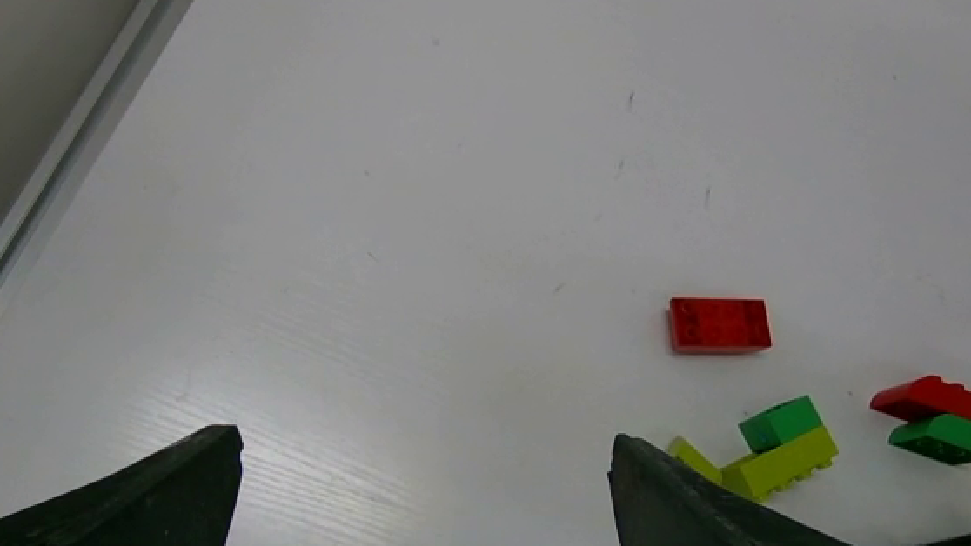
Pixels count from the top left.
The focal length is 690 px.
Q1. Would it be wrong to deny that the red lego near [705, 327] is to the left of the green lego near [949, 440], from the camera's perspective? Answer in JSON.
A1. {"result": "yes"}

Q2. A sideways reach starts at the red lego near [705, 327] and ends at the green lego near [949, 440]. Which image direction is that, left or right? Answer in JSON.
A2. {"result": "right"}

